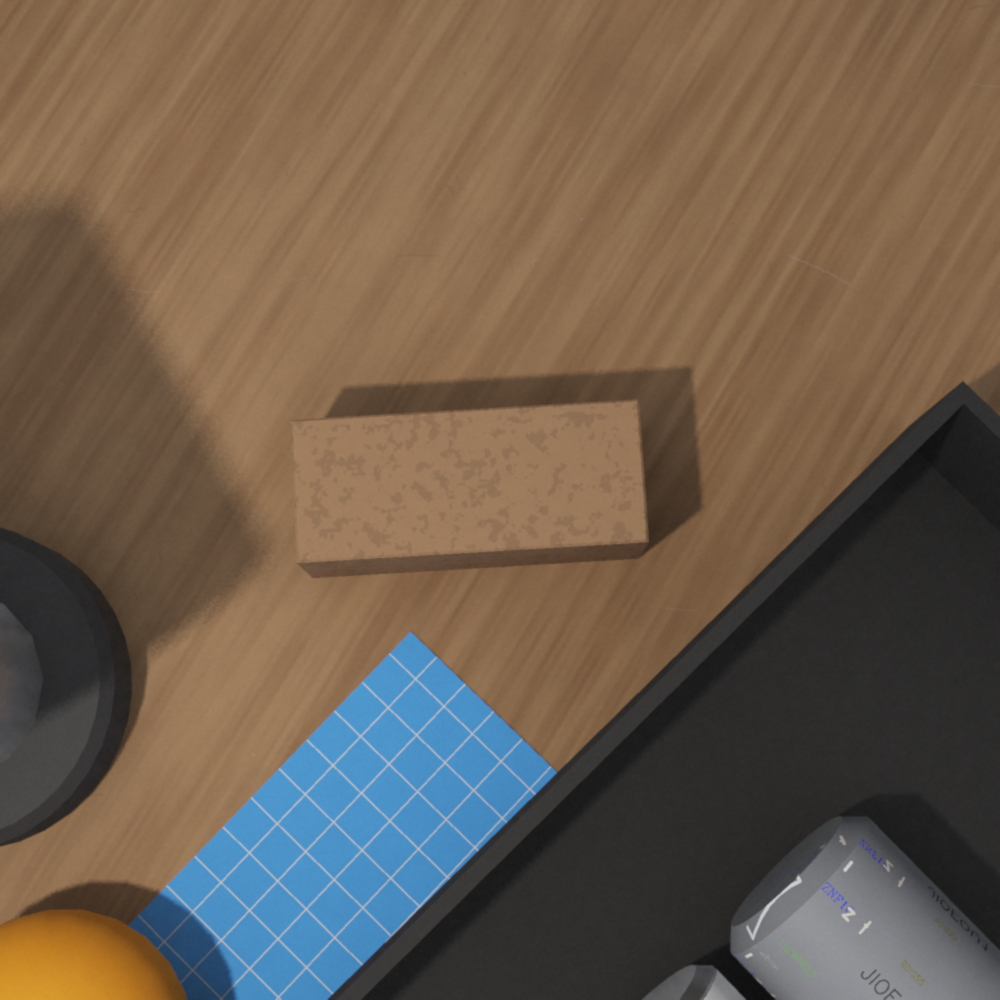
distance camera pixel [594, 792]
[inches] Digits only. 23.6
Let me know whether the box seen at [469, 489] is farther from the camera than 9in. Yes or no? Yes
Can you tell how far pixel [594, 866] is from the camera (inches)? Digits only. 23.4
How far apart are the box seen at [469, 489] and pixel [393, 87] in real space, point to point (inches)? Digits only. 6.4
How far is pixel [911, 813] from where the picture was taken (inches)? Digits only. 23.5
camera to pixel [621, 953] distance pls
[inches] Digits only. 23.3
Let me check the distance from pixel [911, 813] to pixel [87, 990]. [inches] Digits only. 10.7
